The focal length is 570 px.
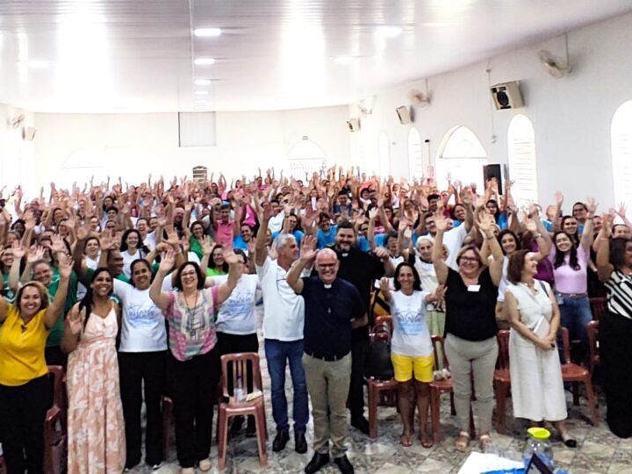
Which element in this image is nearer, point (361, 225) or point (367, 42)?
point (361, 225)

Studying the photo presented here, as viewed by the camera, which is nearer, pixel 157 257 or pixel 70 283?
pixel 70 283

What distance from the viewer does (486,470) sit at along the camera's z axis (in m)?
2.44

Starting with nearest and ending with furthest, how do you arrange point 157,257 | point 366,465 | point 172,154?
point 366,465
point 157,257
point 172,154

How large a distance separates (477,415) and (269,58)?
617 centimetres

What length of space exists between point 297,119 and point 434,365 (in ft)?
48.5

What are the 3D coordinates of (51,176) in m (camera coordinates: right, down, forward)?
(-8.07, -1.84, 16.80)

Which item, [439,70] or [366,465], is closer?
[366,465]

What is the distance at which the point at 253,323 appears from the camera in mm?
4245

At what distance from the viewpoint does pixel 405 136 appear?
541 inches

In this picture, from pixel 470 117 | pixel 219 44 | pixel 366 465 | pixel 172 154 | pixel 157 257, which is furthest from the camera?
pixel 172 154

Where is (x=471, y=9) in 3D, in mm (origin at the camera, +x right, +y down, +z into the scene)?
(1618, -2376, 6012)

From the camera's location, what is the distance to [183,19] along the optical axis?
577cm

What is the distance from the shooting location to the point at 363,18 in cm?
621

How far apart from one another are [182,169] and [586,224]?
14.8 metres

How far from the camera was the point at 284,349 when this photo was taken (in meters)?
3.99

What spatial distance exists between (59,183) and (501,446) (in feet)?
53.2

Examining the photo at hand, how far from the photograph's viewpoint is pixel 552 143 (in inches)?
332

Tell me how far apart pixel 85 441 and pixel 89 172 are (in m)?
15.9

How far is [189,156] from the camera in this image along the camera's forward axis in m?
18.1

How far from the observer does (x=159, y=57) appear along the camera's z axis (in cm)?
783

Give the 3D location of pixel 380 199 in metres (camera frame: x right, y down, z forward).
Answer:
(0.75, -0.44, 6.70)

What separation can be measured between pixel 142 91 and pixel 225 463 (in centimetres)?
933
